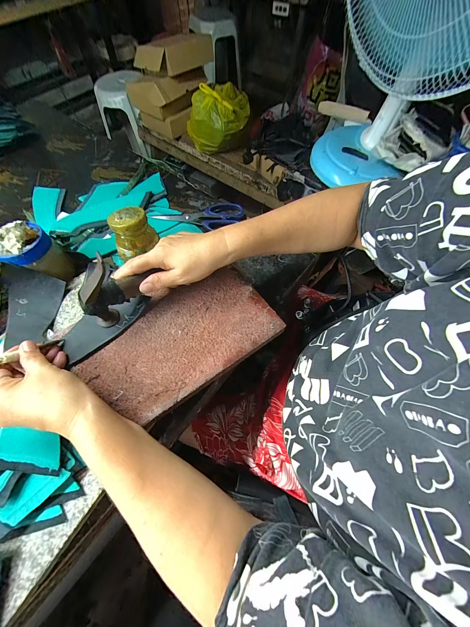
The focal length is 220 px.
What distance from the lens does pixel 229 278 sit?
35.0cm

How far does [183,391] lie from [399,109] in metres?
0.775

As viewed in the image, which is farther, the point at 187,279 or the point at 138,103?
the point at 138,103

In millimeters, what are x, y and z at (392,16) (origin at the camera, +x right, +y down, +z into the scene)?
(258, -489, 386)

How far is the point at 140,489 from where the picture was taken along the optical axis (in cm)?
19.9

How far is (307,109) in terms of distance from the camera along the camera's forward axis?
1.526m

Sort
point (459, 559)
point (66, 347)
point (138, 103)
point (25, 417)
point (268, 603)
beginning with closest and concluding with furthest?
point (459, 559) → point (268, 603) → point (25, 417) → point (66, 347) → point (138, 103)

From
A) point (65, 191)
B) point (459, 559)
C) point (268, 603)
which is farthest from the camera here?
point (65, 191)

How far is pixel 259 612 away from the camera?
0.494 ft

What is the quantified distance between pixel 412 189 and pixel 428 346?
163mm

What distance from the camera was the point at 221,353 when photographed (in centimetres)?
29.8

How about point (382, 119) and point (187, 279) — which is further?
point (382, 119)

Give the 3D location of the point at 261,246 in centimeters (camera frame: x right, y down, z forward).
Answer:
(3.4, -8.7, 29.8)

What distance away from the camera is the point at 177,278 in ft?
0.923

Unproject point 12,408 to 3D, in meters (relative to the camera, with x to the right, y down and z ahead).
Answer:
(-0.210, 0.090, 0.203)

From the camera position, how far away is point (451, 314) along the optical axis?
0.187 metres

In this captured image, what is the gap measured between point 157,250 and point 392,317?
26.8cm

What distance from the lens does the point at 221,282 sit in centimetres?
34.9

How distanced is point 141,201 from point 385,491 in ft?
1.844

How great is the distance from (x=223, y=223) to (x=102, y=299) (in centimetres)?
27.8

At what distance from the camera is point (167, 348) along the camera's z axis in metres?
0.300

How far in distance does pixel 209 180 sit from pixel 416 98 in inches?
34.95
